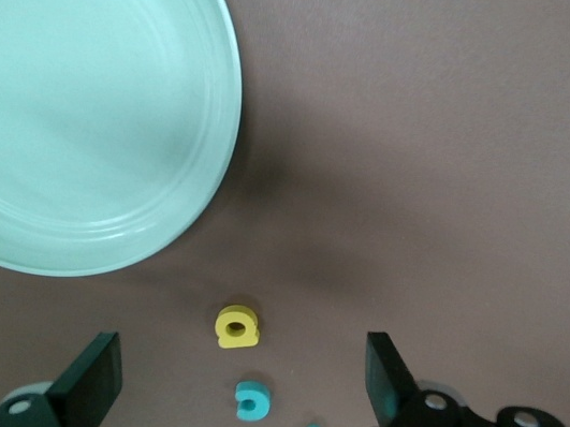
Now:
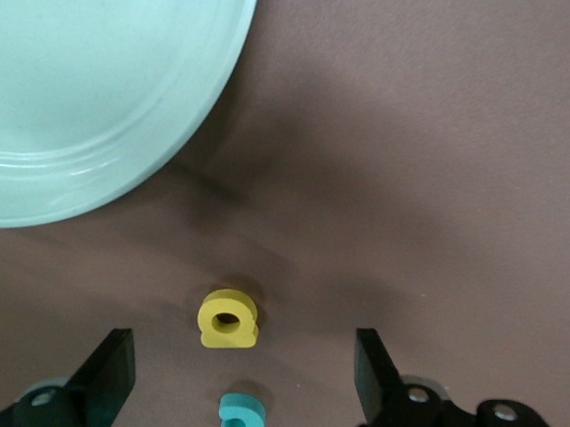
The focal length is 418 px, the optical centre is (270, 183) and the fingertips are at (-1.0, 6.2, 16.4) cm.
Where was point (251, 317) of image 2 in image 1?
[253, 324]
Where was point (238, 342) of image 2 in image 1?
[245, 343]
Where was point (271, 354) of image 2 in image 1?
[270, 350]
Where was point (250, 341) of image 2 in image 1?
[254, 341]
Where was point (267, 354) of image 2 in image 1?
[268, 350]
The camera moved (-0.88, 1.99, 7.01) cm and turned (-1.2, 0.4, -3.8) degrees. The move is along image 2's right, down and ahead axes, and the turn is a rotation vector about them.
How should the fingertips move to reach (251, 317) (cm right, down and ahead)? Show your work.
Match in image 1: (253, 324)
Lens distortion: small
Without the rotation = (253, 324) rotated by (1.2, -0.4, 3.8) degrees = (241, 313)
Shift in x = 241 - 251 = -10 px
Pixels from centre = 241 - 270 = -29 px
Depth = (focal length * move right - pixels from centre * move ahead) / shift = (418 * (-0.88) - (-29) * 7.01) / (-10) = (-367.84 - (-203.29)) / (-10) = -164.55 / (-10) = 16.5 cm
Right of the camera = (x - centre x) * depth / focal length = (251 - 270) * 16.5 / 418 = -0.8 cm
Down from the camera = (y - centre y) * depth / focal length = (317 - 183) * 16.5 / 418 = 5.3 cm
From the fingertips = (right, down, depth) - fingertips = (-0.8, 5.3, 16.5) - (-1.0, 6.2, 16.4) = (0.2, -0.9, 0.1) cm
Between the fingers? yes
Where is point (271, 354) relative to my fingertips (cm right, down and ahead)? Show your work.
Match in image 1: (270, 350)
Lens distortion: small
Without the rotation = (270, 350) rotated by (1.2, -0.4, 3.8) degrees = (256, 339)
Shift in x = 256 - 271 = -15 px
Pixels from centre = 256 - 270 = -14 px
Depth = (focal length * move right - pixels from centre * move ahead) / shift = (418 * (-0.88) - (-14) * 7.01) / (-15) = (-367.84 - (-98.14)) / (-15) = -269.7 / (-15) = 18.0 cm
Right of the camera = (x - centre x) * depth / focal length = (271 - 270) * 18.0 / 418 = 0.0 cm
Down from the camera = (y - centre y) * depth / focal length = (354 - 183) * 18.0 / 418 = 7.4 cm
From the fingertips = (right, down, depth) - fingertips = (0.0, 7.4, 18.0) - (-1.0, 6.2, 16.4) = (1.0, 1.2, 1.6) cm
Between the fingers? maybe
